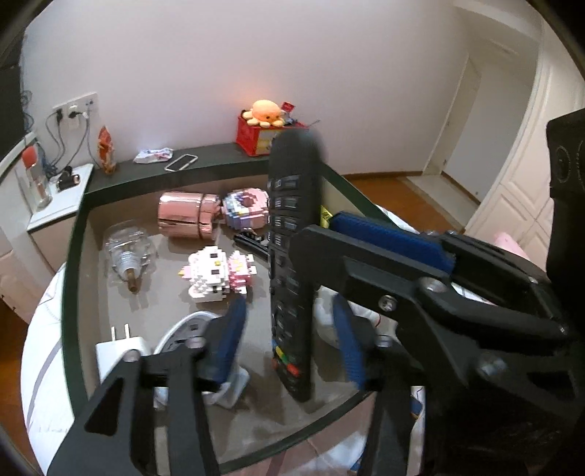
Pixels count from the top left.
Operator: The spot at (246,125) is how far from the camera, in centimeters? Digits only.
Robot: 100.9
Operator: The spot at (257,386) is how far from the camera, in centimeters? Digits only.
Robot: 13.2
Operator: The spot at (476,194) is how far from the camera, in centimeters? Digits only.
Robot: 271.3
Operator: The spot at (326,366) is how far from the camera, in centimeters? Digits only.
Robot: 15.0
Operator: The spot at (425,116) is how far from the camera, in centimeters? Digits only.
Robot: 186.9
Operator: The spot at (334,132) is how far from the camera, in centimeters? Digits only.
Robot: 149.5
